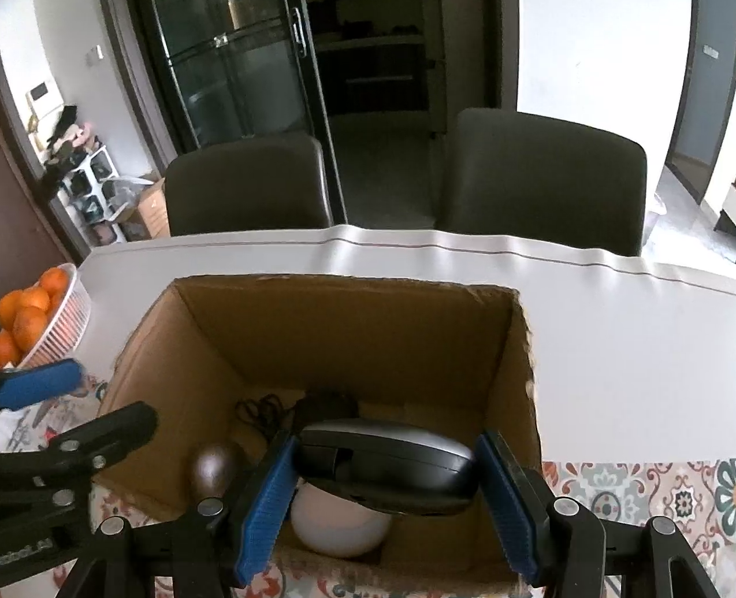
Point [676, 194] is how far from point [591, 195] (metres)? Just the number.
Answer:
2.51
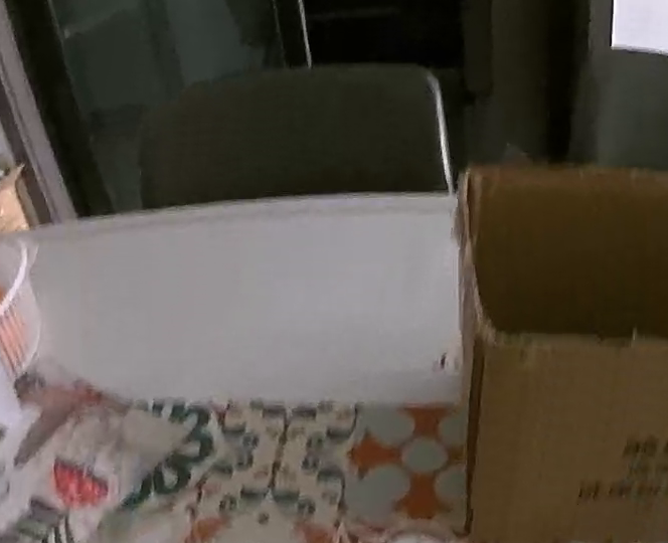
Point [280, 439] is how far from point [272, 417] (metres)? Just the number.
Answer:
0.02
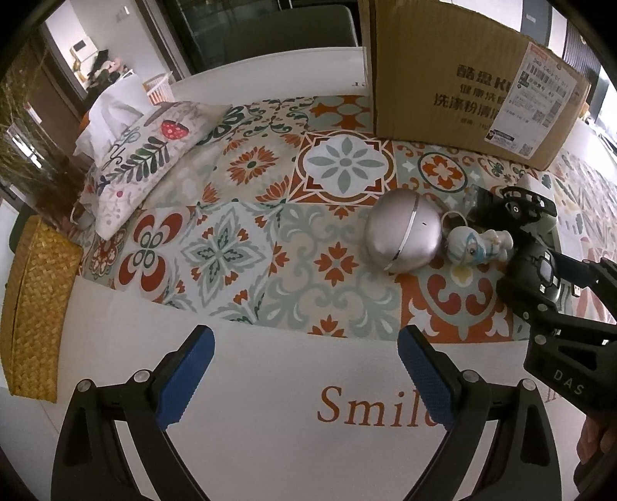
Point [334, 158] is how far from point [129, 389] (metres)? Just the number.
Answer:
0.23
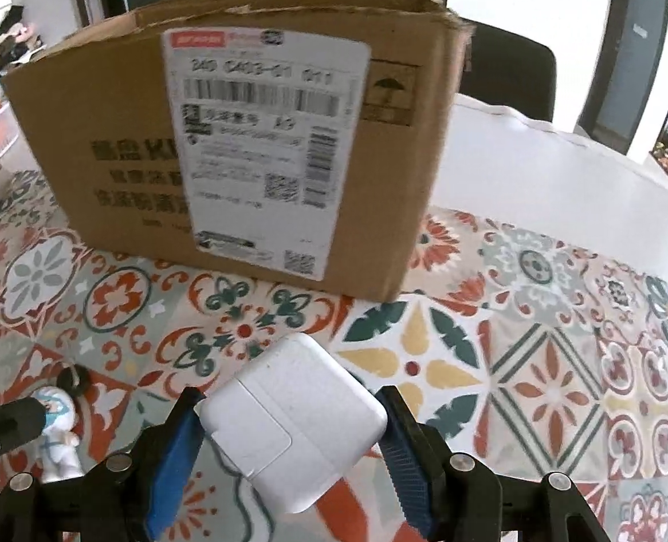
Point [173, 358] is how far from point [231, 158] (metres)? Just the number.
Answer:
0.11
